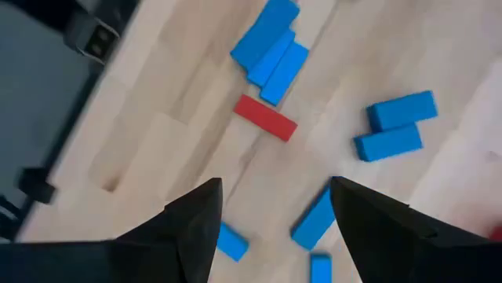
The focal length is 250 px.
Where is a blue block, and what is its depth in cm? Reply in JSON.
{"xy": [398, 141], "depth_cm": 28.1}
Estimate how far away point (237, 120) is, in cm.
32.7
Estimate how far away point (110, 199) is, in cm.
34.3
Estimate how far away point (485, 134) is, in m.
0.30
